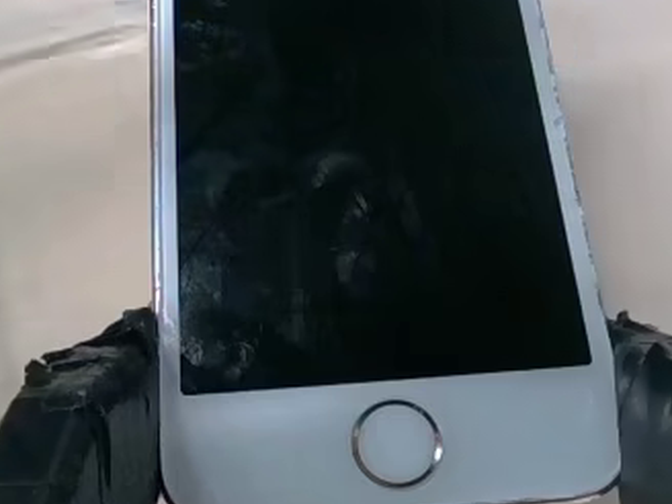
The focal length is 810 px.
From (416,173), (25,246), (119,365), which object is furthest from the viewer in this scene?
(25,246)

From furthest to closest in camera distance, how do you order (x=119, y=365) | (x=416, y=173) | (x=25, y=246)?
(x=25, y=246)
(x=416, y=173)
(x=119, y=365)

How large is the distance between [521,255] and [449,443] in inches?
0.99

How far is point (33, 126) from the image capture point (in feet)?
0.632

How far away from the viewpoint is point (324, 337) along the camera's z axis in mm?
96

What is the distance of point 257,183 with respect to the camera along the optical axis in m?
0.103

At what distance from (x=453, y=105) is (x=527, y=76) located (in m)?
0.011

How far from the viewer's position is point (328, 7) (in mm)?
114

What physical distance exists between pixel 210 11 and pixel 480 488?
0.238 ft

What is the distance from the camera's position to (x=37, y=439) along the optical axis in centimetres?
6.7

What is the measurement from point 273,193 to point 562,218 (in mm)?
36

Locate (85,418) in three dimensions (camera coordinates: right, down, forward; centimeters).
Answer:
(-2.2, 1.5, 7.0)

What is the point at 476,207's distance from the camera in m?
0.103

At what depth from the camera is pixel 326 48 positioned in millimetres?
112

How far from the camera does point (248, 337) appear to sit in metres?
0.096

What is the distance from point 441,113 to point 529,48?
0.055 feet

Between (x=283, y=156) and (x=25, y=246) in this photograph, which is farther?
(x=25, y=246)

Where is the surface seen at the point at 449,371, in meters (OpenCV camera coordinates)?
(0.013, 0.014, 0.095)

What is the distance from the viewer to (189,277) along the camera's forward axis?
0.099 m

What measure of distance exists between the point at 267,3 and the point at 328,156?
1.01 inches

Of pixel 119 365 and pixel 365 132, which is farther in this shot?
pixel 365 132

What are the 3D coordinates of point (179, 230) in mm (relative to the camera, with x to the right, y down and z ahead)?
(-20, -3, 101)

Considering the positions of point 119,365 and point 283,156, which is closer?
point 119,365
